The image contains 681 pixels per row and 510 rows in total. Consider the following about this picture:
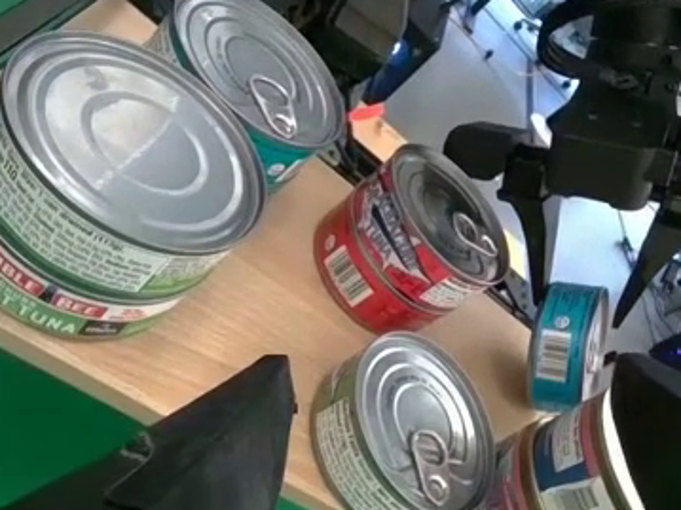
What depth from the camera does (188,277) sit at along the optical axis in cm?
21.1

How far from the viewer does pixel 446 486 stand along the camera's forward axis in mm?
258

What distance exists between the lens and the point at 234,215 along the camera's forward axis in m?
0.214

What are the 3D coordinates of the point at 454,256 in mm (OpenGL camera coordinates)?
(56, -1, -296)

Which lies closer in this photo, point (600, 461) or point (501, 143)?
point (600, 461)

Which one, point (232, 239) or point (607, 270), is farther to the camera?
point (607, 270)

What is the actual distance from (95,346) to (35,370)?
0.531ft

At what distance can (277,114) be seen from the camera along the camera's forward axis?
0.266 metres

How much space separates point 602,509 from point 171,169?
0.718ft

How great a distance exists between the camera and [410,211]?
29.3cm

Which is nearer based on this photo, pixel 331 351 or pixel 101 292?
pixel 101 292

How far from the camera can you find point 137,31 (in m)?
0.338

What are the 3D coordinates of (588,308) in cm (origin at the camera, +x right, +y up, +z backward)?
(14.2, -3.0, -33.8)

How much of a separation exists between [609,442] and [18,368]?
1.025 ft

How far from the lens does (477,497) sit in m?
0.263

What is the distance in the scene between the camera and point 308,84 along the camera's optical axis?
292 millimetres

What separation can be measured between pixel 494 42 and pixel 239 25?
3765 millimetres
